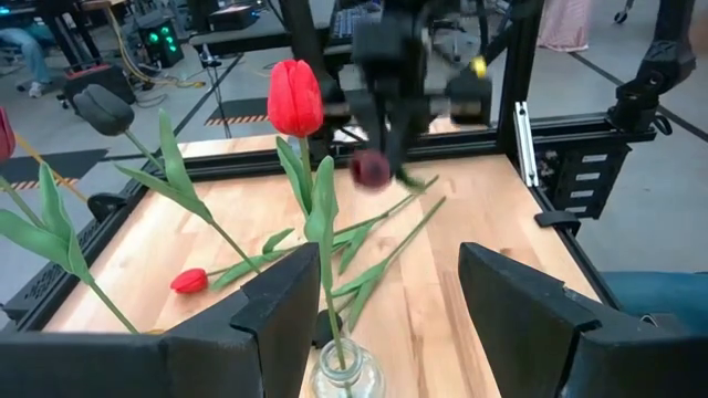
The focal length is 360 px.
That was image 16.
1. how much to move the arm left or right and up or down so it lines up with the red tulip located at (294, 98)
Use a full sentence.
To face the red tulip located at (294, 98) head-on, the hand should translate 48 millimeters left and 40 millimeters up.
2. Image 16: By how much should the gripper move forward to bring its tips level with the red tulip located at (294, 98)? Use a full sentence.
Counting only the direction the gripper points, the red tulip located at (294, 98) is ahead of the jaw tips by 130 millimeters.
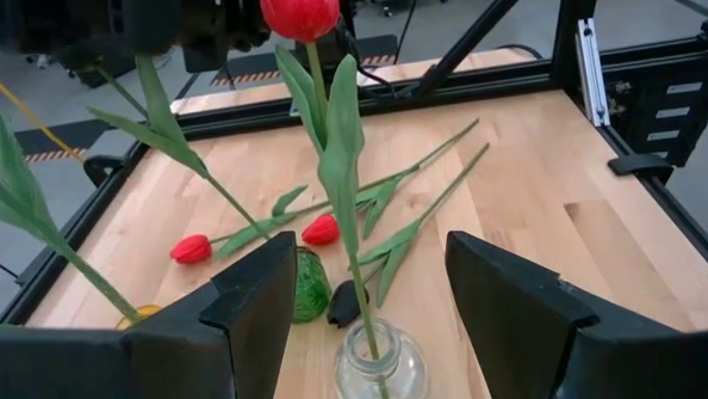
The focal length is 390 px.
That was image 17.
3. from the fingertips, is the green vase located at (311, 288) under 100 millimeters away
no
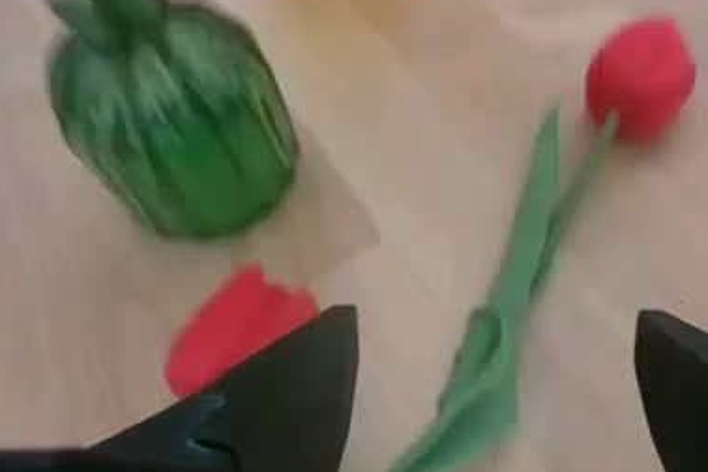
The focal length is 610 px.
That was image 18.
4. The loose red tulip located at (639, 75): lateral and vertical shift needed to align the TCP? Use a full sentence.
To face the loose red tulip located at (639, 75) head-on, the hand should translate 53 millimeters right and 32 millimeters up.
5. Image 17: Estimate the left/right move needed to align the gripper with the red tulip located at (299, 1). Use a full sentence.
For the fingers to line up with the red tulip located at (299, 1), the hand should shift 26 millimeters left.
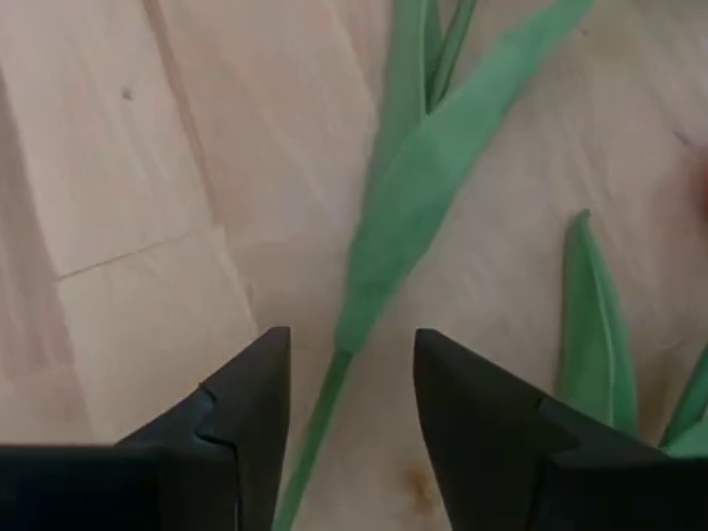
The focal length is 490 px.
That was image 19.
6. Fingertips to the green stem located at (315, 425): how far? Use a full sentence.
Right now, the green stem located at (315, 425) is 22 millimeters from the gripper tips.
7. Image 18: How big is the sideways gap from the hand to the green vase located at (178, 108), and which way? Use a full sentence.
In the left-right direction, the green vase located at (178, 108) is displaced from the claw by 81 millimeters left.
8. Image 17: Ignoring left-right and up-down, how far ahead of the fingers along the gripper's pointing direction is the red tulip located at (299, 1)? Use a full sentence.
The axial distance from the jaws to the red tulip located at (299, 1) is 81 millimeters.
